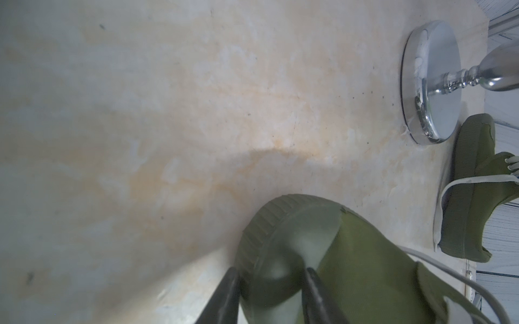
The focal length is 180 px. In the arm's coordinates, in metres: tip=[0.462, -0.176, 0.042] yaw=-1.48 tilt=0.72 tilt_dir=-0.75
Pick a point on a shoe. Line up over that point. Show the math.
Shoe: at (476, 199)
Where the gripper would land: (264, 271)
Error right in the image ≈ 0.382 m
Error up in the image ≈ 0.003 m
Image right, in the arm's axes = (cos(yaw), sin(yaw)) = (cos(-1.48), sin(-1.48)) = (0.091, -0.996)
Image up, in the arm's axes = (-sin(yaw), cos(yaw)) = (0.996, 0.091)
Move = error right · image right + error up · image up = 0.382 · (0.091, -0.996) + 0.003 · (0.996, 0.091) = (0.038, -0.380) m
New position = tip + move = (0.462, -0.176) + (0.038, -0.380) = (0.500, -0.556) m
Distance to move = √(0.038² + (-0.380)²) = 0.382 m
Lined up already (within 0.02 m)? 0.382 ≥ 0.02, so no
